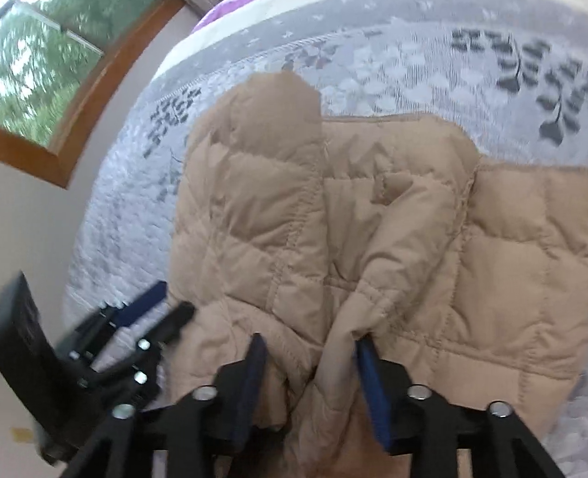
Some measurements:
Tell me the distance between the camera and the point at (394, 34). Round it. Say it as you would aloud.
=> twenty-six centimetres
Assess if the point at (158, 86) is at a larger distance from the camera than the point at (127, 182).
=> yep
What's the 3D distance the point at (394, 34) to the point at (123, 160)? Round it. Say it as you would aloud.
=> sixty-one centimetres
What's the distance from my viewpoint to the point at (96, 351)? Round it. Say it as you would aloud.
=> nineteen centimetres
From the point at (127, 182), how far is the point at (302, 356)? Round it. Say it as you would aloud.
=> fifty-four centimetres
Give me the depth of the point at (302, 356). Round it. Say it as you would aloud.
=> fourteen centimetres
Estimate depth: the point at (490, 184). Round it. Say it as you would aloud.
=> fourteen centimetres
